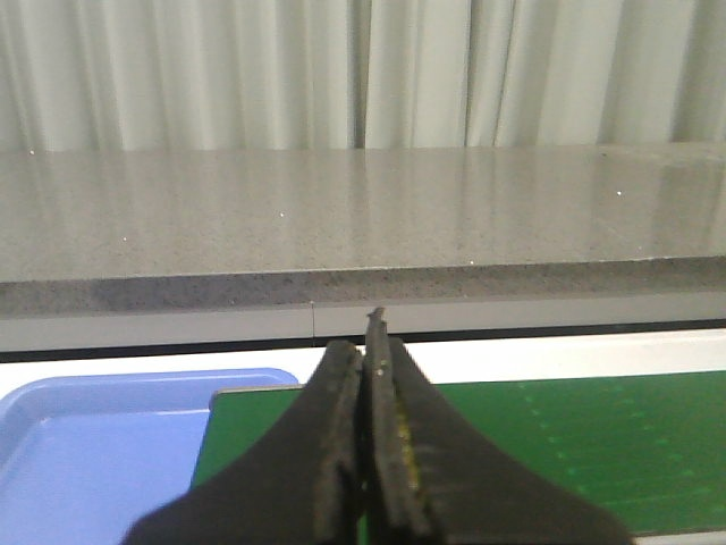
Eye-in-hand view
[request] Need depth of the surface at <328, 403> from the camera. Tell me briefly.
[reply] Looks like 9.0 cm.
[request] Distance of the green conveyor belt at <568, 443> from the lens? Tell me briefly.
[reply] About 38.5 cm from the camera.
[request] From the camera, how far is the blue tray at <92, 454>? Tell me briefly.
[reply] Maybe 47.0 cm.
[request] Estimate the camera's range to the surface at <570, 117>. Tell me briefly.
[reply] Somewhere near 111.8 cm.
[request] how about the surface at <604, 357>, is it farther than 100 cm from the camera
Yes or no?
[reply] No
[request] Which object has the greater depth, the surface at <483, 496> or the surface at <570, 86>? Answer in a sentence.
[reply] It would be the surface at <570, 86>.
